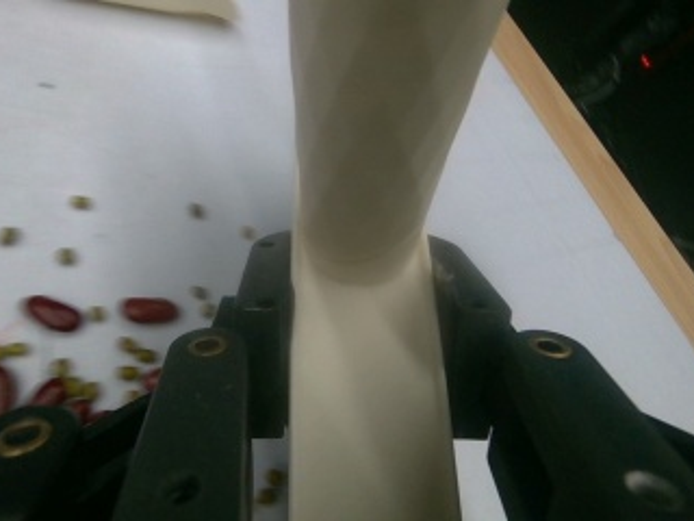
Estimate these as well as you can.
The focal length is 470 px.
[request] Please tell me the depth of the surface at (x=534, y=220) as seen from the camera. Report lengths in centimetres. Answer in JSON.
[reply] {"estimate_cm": 25.4}
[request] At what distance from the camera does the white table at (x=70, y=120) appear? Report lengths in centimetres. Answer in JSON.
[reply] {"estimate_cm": 15.7}
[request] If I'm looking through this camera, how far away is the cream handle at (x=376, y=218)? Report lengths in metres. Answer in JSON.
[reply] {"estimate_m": 0.087}
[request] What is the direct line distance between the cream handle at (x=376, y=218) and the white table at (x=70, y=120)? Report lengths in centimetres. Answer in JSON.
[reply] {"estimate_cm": 13.0}
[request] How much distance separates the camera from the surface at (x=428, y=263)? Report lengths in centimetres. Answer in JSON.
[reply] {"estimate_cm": 9.8}
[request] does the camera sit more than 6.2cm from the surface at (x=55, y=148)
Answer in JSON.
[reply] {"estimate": true}
